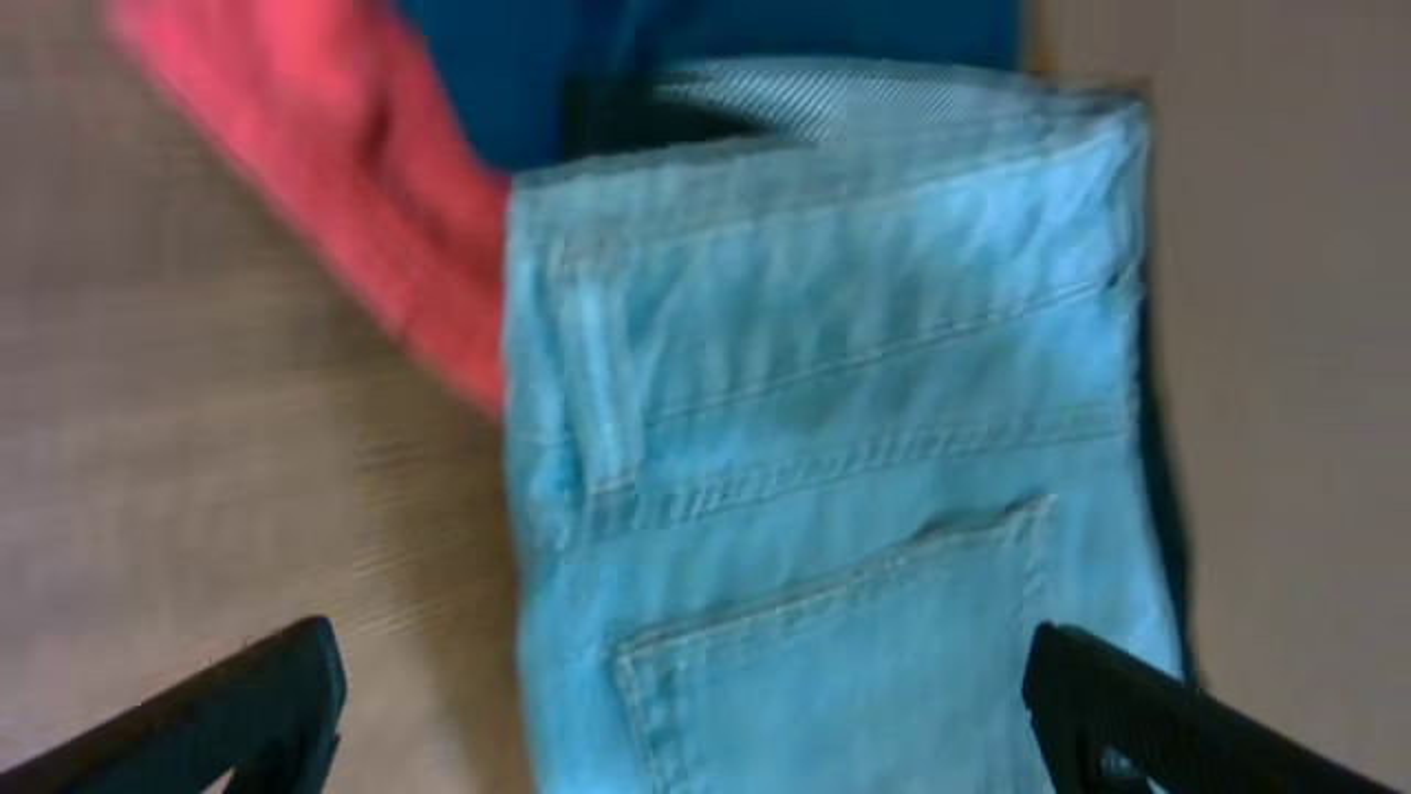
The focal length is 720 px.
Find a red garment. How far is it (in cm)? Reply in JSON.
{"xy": [300, 78], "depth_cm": 16.5}
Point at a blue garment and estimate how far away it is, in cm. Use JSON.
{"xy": [854, 517], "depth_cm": 19.5}
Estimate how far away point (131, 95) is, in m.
0.15
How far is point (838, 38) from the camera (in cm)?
19.9
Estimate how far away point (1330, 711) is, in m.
0.27
